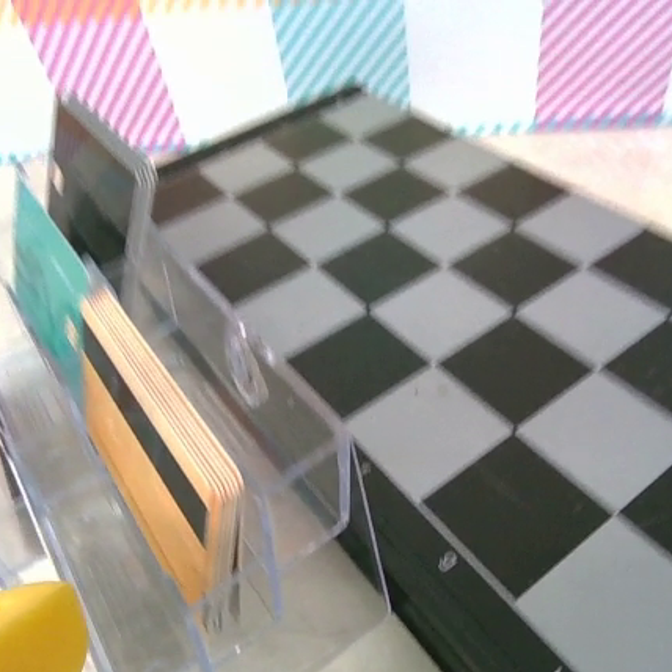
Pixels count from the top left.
Camera-to-chessboard at column 545, row 360 range? Round it. Say it as you would aloud. Twenty-two centimetres
From the jaws, how far left or right is the chessboard at column 545, row 360? Round it. Say it as you would aloud. Right by six centimetres
